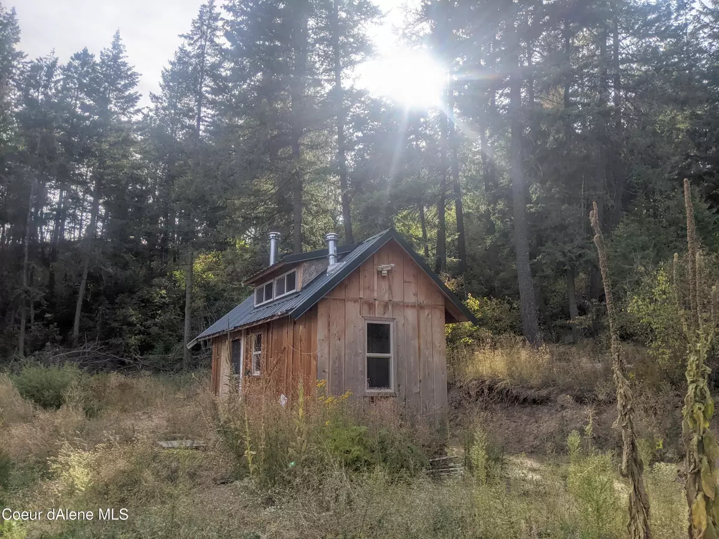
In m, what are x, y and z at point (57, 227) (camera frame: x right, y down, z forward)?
(-16.90, -2.36, 29.12)

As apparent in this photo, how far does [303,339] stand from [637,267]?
979cm

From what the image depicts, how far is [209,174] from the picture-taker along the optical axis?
22.8 meters

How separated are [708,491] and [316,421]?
4.86m

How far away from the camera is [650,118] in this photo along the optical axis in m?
19.6

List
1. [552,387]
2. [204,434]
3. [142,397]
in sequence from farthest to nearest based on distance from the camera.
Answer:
[142,397]
[552,387]
[204,434]

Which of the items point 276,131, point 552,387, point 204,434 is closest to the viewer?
point 204,434

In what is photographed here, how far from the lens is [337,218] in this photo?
26.2 meters

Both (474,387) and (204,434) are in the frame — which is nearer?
(204,434)

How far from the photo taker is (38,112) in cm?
2614

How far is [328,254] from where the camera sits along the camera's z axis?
12.3 meters

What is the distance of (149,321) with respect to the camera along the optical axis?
27.7 m

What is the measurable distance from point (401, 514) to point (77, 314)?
24910mm

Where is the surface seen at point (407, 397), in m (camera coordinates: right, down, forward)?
(1.01, 2.72, 11.07)

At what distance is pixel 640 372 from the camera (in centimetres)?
1083

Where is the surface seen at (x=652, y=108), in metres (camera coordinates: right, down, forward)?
(11.01, -6.06, 19.56)

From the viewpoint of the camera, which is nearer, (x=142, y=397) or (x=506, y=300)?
(x=142, y=397)

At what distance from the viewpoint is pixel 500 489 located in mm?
5141

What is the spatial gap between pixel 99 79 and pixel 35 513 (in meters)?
31.5

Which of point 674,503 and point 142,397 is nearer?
point 674,503

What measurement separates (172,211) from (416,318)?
22245 millimetres

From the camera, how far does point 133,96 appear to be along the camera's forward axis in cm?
3306

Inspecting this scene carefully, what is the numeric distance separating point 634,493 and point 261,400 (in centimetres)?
495
